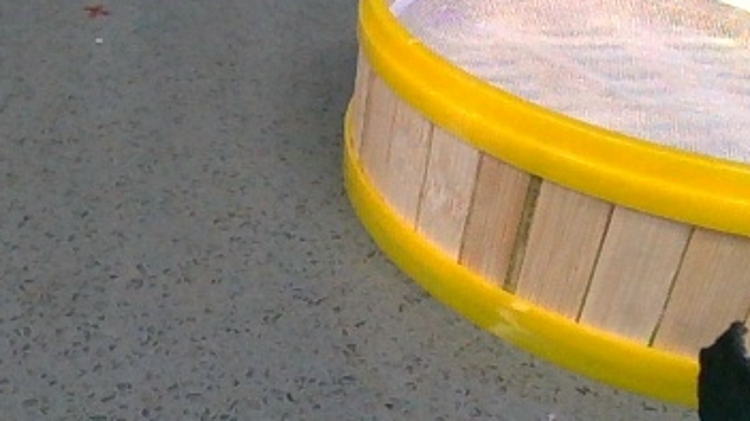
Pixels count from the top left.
the steamer basket at (610, 251) fingertip range (cm): 12.7
